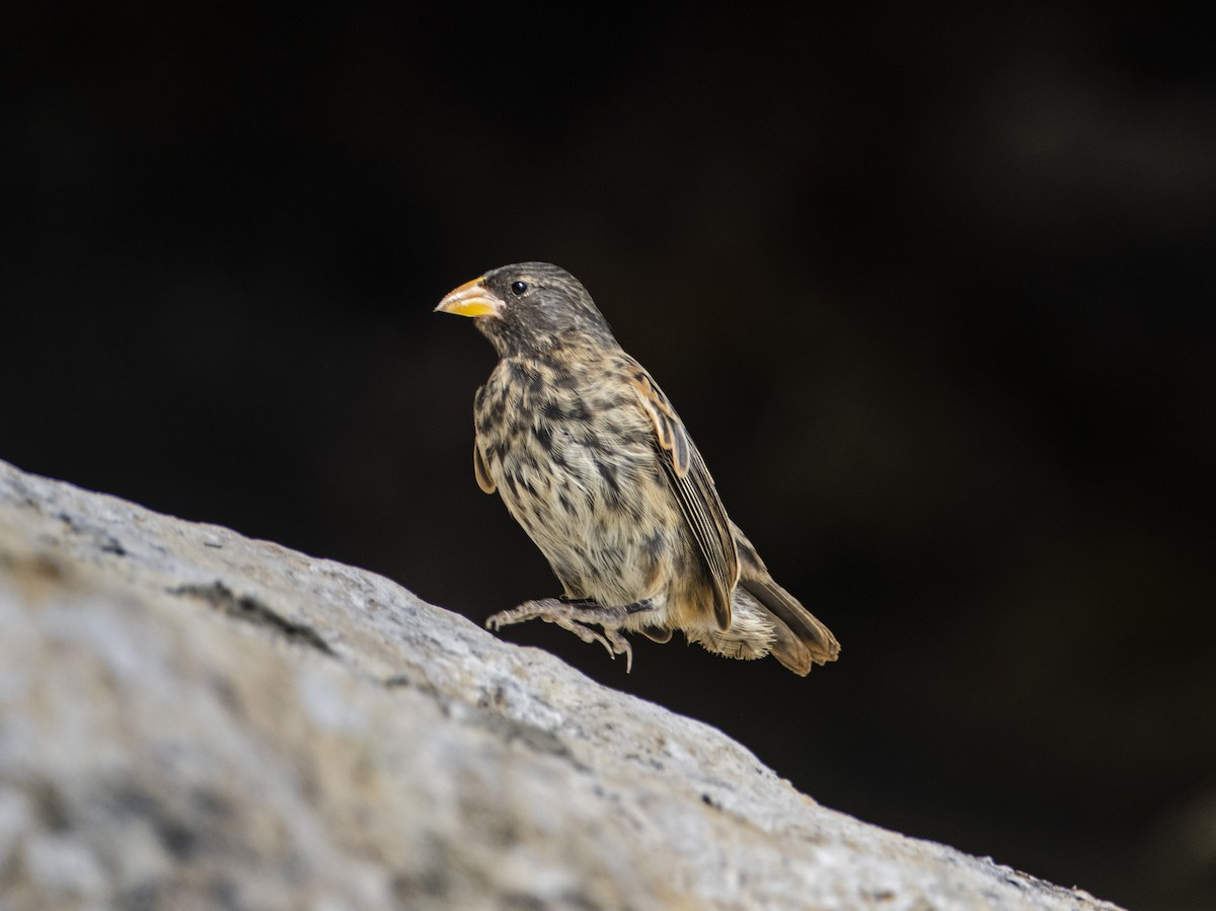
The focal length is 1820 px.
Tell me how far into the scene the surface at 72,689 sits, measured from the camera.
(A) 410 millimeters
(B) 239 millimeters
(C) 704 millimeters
(B)
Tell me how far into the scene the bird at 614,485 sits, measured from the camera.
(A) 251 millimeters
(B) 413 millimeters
(B)
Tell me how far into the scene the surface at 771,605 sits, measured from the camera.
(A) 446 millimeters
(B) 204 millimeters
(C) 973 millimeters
(A)
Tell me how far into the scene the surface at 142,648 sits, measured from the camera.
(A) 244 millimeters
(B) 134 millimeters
(A)
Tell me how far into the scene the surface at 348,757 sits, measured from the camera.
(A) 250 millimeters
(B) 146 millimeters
(A)
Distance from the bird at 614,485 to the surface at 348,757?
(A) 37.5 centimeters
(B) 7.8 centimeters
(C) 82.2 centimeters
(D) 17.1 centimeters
(D)
